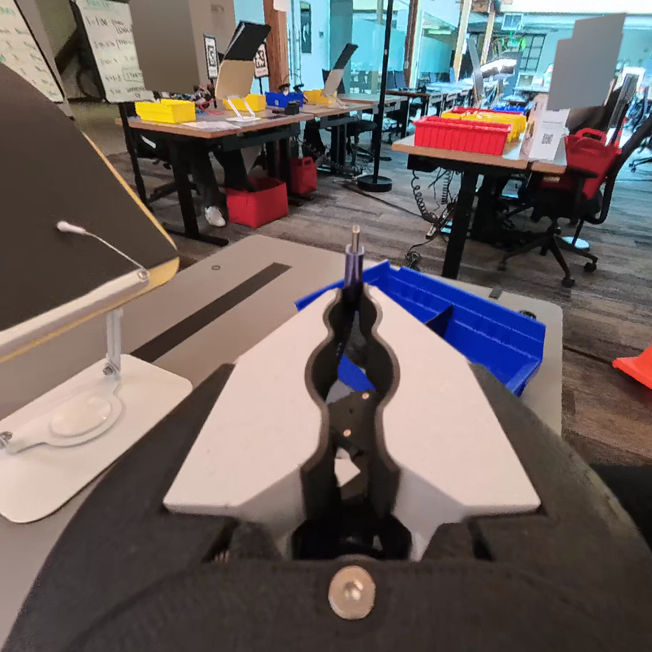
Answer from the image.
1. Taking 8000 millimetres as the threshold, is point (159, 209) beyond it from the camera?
no
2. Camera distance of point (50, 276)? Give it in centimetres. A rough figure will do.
about 40 centimetres
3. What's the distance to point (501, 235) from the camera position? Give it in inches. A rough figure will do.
about 105 inches
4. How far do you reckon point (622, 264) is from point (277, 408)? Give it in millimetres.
about 3319 millimetres
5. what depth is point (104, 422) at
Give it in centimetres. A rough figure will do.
about 49 centimetres
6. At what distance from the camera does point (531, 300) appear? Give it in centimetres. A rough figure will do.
about 76 centimetres
